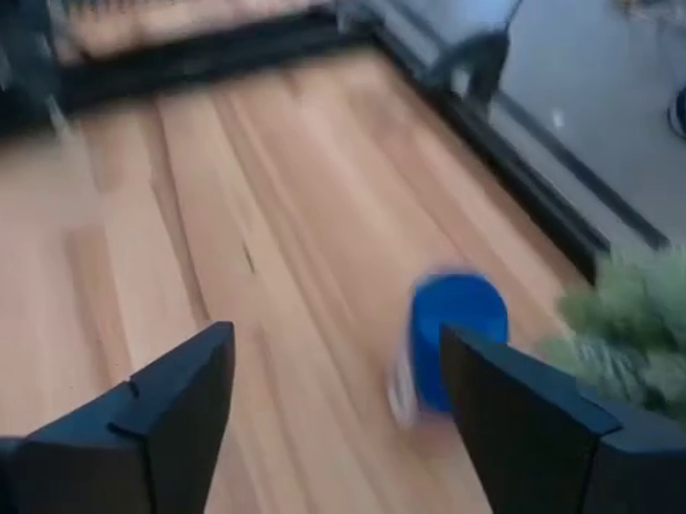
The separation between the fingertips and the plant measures 0.14 metres.
